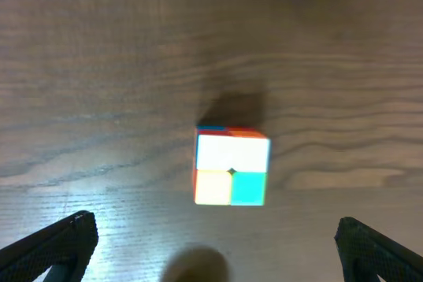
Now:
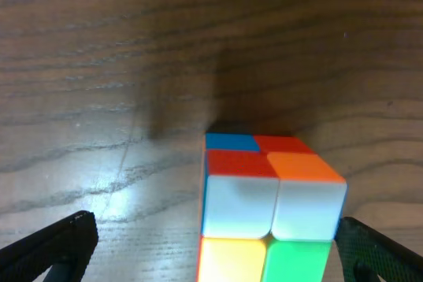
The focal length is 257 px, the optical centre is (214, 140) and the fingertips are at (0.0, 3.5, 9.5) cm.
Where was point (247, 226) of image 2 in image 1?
[221, 163]
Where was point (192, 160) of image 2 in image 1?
[185, 143]
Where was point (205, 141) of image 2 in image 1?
[194, 129]
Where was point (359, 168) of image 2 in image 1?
[289, 148]
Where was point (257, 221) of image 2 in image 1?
[225, 160]
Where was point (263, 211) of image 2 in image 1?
[228, 154]
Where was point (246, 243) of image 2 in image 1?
[221, 173]
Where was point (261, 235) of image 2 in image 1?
[227, 169]
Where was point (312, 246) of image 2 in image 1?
[256, 175]
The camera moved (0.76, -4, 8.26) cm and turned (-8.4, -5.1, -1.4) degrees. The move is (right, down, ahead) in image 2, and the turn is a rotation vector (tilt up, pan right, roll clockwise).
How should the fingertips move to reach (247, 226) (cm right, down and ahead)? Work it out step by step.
Match in image 1: (221, 163)
Lens distortion: small
Corrected for the turn = (221, 163) rotated by (8.4, 5.1, 1.4) degrees = (244, 126)
Disparity in y = 126 - 226 = -100 px
Pixels from centre = 126 - 140 = -14 px
Depth = (focal length × move down - pixels from centre × move ahead) / disparity = (257 × (-4) - (-14) × 8.26) / (-100) = (-1028 - (-115.64)) / (-100) = -912.36 / (-100) = 9.1 cm
Right of the camera = (x - centre x) × depth / focal length = (247 - 214) × 9.1 / 257 = 1.2 cm
Down from the camera = (y - centre y) × depth / focal length = (226 - 140) × 9.1 / 257 = 3.0 cm
From the fingertips = (right, down, depth) - fingertips = (1.2, 3.0, 9.1) - (0.0, 3.5, 9.5) = (1.2, -0.5, -0.4) cm
Between the fingers? yes
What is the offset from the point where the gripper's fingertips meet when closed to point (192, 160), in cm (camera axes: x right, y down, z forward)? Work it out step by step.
Match in image 1: (185, 143)
Lens distortion: small
Corrected for the turn = (185, 143) rotated by (8.4, 5.1, 1.4) degrees = (208, 105)
Disparity in y = 105 - 160 = -55 px
Pixels from centre = 105 - 140 = -35 px
Depth = (focal length × move down - pixels from centre × move ahead) / disparity = (257 × (-4) - (-35) × 8.26) / (-55) = (-1028 - (-289.1)) / (-55) = -738.9 / (-55) = 13.4 cm
Right of the camera = (x - centre x) × depth / focal length = (192 - 214) × 13.4 / 257 = -1.1 cm
Down from the camera = (y - centre y) × depth / focal length = (160 - 140) × 13.4 / 257 = 1.0 cm
From the fingertips = (right, down, depth) - fingertips = (-1.1, 1.0, 13.4) - (0.0, 3.5, 9.5) = (-1.1, -2.5, 3.9) cm
Between the fingers? no
